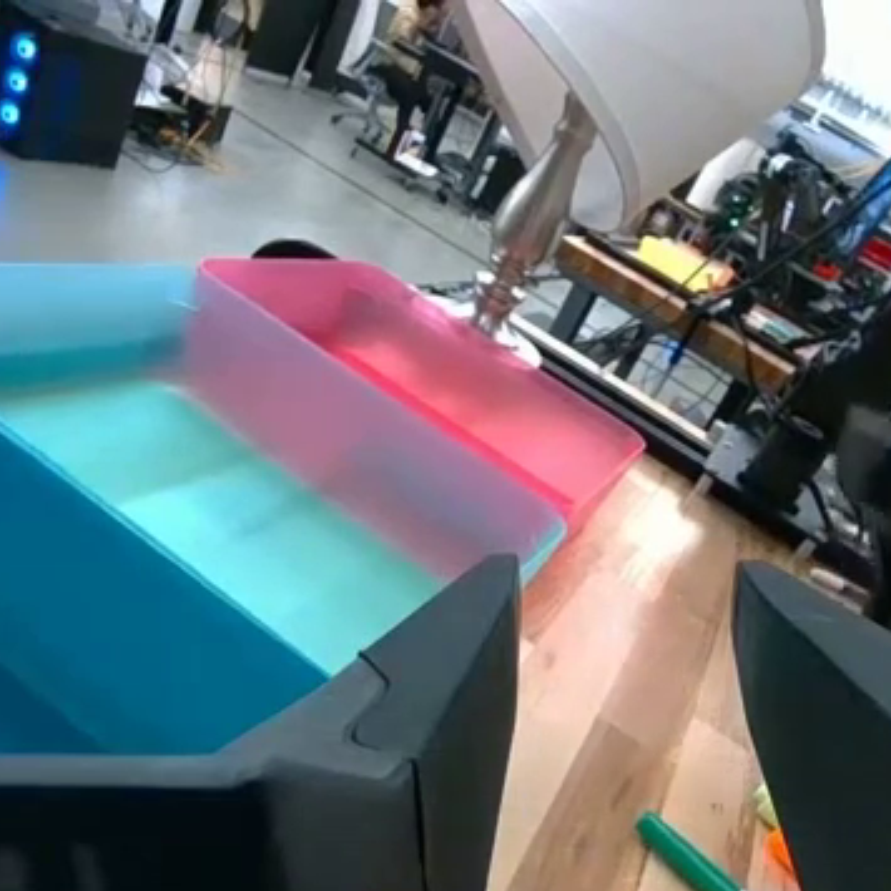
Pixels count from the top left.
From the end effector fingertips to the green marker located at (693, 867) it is 0.26 meters.
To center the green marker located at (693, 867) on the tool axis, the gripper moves 0.04 meters to the right and 0.21 meters down.
